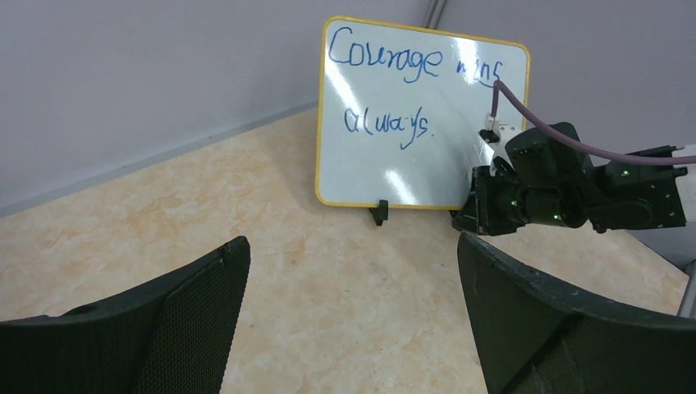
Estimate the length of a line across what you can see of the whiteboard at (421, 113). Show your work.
True size ≈ 26.6 cm
Opposite edges: (415, 208), (427, 29)
Size in the image = √((427 - 415)² + (208 - 29)²) = 179 px
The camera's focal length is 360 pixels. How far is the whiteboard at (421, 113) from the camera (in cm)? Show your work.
Distance from the camera = focal length · true size / size in the image = 360 · 26.6 / 179 = 53.5 cm
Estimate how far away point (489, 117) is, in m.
0.50
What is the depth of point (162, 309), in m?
0.08
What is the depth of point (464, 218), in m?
0.56
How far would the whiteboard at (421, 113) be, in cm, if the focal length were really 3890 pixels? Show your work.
Distance from the camera = focal length · true size / size in the image = 3890 · 26.6 / 179 = 578.1 cm
